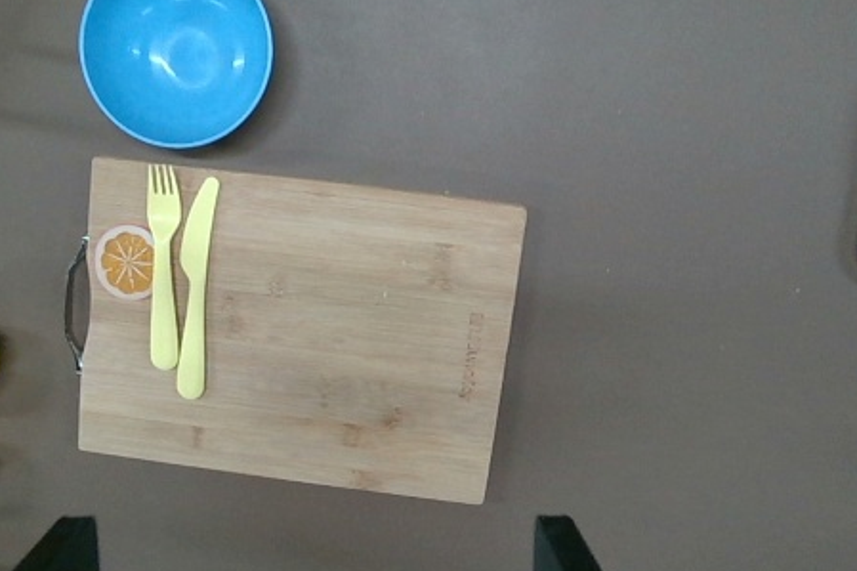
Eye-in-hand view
- Measure the sideways offset of the orange seen at column 123, row 249 from the jaws.
[A] 18 cm to the left [B] 18 cm to the right
- A
- on the wrist cam picture how far up or down is the orange seen at column 123, row 249 from where the fingers aim
[A] 3 cm down [B] 3 cm up
- B
- How far in the gripper's pointing direction does the orange seen at column 123, row 249 lie beyond the fingertips?
[A] 28 cm [B] 19 cm [C] 41 cm [D] 13 cm
- C
